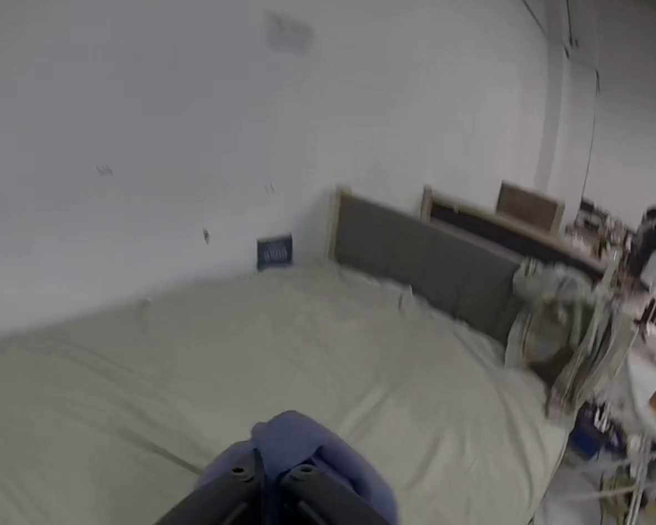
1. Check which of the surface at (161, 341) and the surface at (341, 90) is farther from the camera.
The surface at (341, 90).
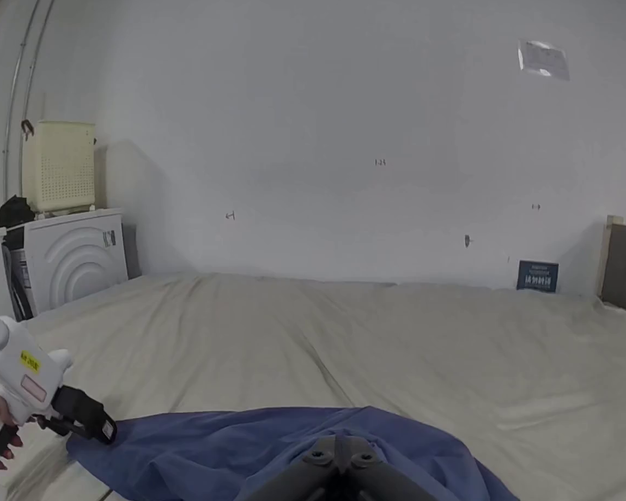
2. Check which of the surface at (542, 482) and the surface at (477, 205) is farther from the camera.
The surface at (477, 205).
